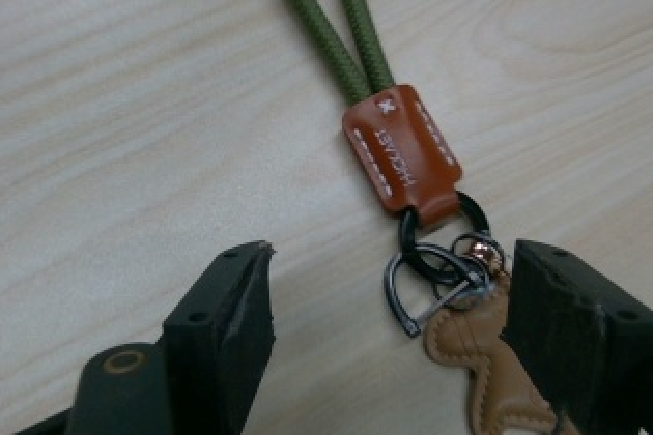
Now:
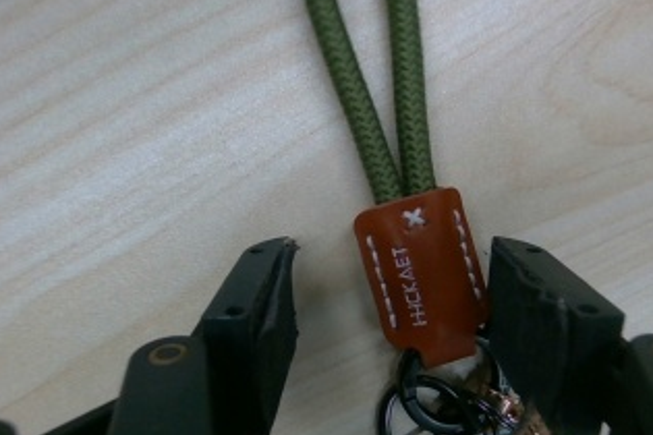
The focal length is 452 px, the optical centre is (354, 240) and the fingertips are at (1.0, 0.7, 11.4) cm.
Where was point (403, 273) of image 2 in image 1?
[387, 148]
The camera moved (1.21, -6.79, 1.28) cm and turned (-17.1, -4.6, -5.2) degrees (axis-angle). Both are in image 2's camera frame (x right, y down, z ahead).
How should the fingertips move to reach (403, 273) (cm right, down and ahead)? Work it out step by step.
Match in image 1: (387, 148)
Lens distortion: small
Corrected for the turn = (387, 148) rotated by (17.1, 4.6, 5.2) degrees = (446, -2)
Disparity in y = -2 - 273 = -275 px
Pixels from centre = -2 - 240 = -242 px
Depth = (focal length * move down - pixels from centre * move ahead) / disparity = (452 * (-6.79) - (-242) * 1.28) / (-275) = (-3069.08 - (-309.76)) / (-275) = -2759.32 / (-275) = 10.0 cm
Right of the camera = (x - centre x) * depth / focal length = (403 - 354) * 10.0 / 452 = 1.1 cm
Down from the camera = (y - centre y) * depth / focal length = (273 - 240) * 10.0 / 452 = 0.7 cm
Offset = (right, down, depth) - fingertips = (1.1, 0.7, 10.0) - (1.0, 0.7, 11.4) = (0.1, 0.0, -1.4) cm
Between the fingers? yes
